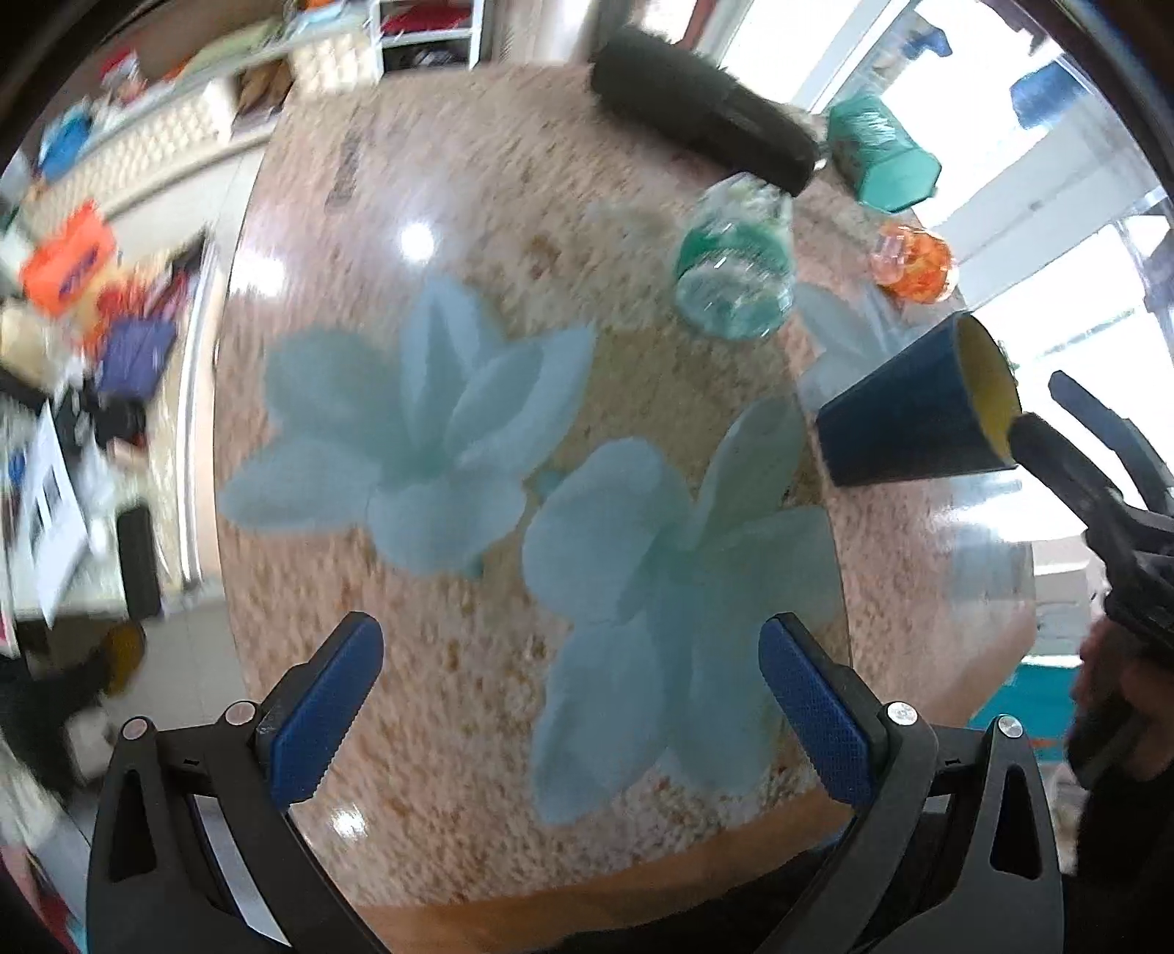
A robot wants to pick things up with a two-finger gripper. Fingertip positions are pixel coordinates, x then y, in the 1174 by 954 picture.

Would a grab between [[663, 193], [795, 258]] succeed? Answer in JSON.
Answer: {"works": true}

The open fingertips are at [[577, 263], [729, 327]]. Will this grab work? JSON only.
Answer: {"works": false, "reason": "slips"}

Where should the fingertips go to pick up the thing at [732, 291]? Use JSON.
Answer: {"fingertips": [[663, 216], [795, 291]]}

